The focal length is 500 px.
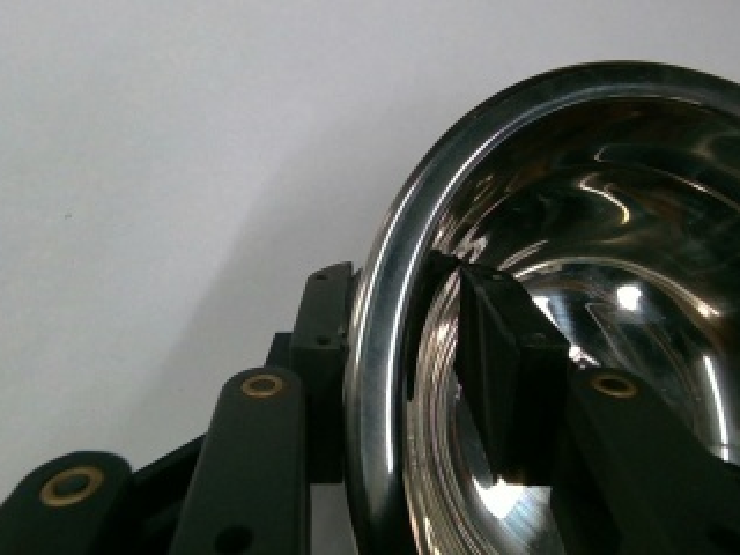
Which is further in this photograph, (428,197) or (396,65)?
(396,65)

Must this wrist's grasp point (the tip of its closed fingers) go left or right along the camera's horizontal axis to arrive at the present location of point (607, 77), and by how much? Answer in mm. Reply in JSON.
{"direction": "right", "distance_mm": 35}

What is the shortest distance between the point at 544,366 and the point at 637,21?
0.16 meters

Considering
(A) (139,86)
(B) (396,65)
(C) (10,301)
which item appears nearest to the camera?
(C) (10,301)

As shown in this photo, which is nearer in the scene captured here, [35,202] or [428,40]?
[35,202]

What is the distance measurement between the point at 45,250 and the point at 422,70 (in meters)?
0.11

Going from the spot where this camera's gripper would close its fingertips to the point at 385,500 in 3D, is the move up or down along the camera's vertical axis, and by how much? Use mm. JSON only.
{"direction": "down", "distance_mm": 22}

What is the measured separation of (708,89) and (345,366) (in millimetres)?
84

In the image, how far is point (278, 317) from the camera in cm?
11.7

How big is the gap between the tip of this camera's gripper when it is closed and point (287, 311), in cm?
2.8

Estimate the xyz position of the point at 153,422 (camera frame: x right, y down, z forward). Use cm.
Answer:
(-4.6, 3.1, 10.5)

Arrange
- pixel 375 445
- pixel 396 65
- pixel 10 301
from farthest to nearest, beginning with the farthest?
pixel 396 65, pixel 10 301, pixel 375 445

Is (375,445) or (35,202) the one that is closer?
(375,445)

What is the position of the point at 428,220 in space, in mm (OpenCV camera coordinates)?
(9, -9, 80)

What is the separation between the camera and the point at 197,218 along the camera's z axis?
120 millimetres

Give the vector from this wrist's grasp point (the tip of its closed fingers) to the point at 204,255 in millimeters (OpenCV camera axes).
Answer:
(-47, -13, 4)

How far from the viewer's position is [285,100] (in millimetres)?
134

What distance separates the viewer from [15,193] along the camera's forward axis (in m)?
0.11

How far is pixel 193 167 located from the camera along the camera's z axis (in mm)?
123

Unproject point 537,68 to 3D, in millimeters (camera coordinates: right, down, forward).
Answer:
(53, -66, 159)

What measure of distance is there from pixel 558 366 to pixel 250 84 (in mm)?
107

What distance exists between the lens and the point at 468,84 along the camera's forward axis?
0.15 m

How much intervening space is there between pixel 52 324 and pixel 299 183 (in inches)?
2.54

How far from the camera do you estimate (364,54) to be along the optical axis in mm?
145

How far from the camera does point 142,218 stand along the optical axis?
0.12 meters

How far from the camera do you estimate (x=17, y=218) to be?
110 millimetres

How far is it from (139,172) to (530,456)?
105mm
